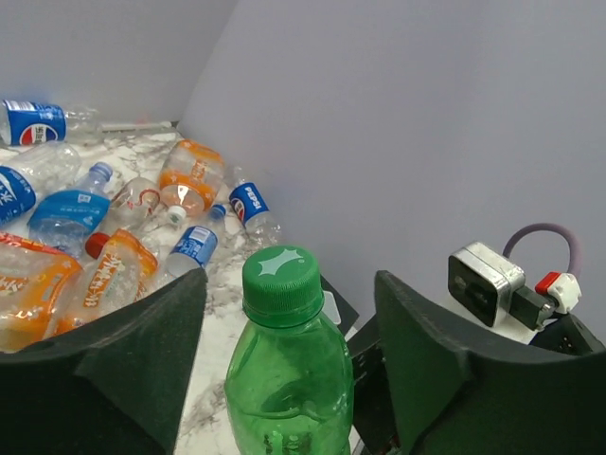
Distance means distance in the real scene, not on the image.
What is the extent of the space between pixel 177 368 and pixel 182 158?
24.99 inches

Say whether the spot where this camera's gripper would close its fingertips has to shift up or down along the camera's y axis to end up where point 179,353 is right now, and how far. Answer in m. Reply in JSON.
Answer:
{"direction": "down", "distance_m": 0.020}

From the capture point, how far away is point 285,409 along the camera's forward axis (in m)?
0.15

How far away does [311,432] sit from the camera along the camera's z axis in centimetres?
15.0

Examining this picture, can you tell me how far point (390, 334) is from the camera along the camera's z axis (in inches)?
4.77

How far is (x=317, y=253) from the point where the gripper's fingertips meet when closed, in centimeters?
65.0

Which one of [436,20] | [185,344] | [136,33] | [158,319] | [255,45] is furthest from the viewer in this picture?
[255,45]

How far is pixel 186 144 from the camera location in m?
0.73

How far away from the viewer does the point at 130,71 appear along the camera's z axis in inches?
26.91

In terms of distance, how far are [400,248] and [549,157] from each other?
0.28 m

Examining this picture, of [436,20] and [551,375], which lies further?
[436,20]

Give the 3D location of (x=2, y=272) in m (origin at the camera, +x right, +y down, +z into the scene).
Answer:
(-0.336, 0.045, 0.406)

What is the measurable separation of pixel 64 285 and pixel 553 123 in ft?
2.20

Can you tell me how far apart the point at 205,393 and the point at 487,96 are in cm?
59.4

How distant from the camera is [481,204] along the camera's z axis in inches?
23.98

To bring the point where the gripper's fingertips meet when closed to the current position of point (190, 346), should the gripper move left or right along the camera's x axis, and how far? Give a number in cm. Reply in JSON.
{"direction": "left", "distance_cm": 3.4}

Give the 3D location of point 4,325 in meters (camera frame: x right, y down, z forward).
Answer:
(-0.300, 0.093, 0.364)

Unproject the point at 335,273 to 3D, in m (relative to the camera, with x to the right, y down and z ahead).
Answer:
(0.063, 0.088, 0.789)

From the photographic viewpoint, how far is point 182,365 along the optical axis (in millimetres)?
122

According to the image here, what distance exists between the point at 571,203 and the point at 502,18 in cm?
28.5

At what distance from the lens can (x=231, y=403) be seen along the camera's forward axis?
0.519 ft

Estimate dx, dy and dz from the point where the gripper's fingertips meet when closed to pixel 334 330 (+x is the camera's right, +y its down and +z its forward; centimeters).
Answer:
(1.9, 2.4, 1.2)

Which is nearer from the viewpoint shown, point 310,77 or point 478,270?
point 478,270

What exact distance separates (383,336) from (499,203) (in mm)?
549

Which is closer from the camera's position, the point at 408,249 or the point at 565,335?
the point at 565,335

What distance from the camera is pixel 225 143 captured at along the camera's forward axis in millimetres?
846

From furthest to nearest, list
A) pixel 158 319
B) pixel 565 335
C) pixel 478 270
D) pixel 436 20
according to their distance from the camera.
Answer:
pixel 436 20, pixel 565 335, pixel 478 270, pixel 158 319
